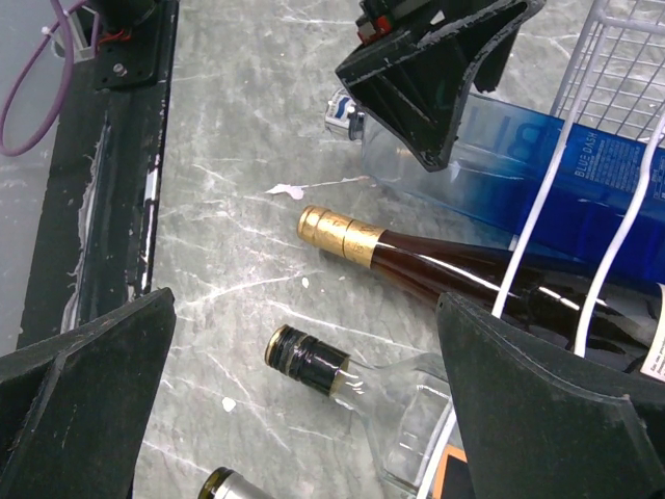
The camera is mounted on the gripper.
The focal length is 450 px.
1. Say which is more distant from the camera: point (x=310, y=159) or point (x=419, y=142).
Point (x=310, y=159).
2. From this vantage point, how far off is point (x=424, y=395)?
23.4 cm.
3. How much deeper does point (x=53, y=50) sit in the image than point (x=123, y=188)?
8.2 cm.
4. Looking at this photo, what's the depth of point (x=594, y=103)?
35.9 cm.
